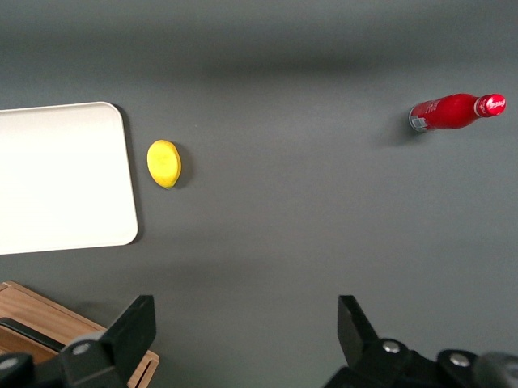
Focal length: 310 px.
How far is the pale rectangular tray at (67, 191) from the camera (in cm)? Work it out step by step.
Physical span: about 27.0 cm
Opposite edges: (58, 106), (69, 248)
Span in pixels = sqrt((69 - 58)^2 + (248 - 106)^2) = 142 px
Depth = focal length * physical span / span in pixels = 310 * 27.0 / 142 = 58.9 cm
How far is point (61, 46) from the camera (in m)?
0.550
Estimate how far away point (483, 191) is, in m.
0.604
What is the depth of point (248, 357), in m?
0.649
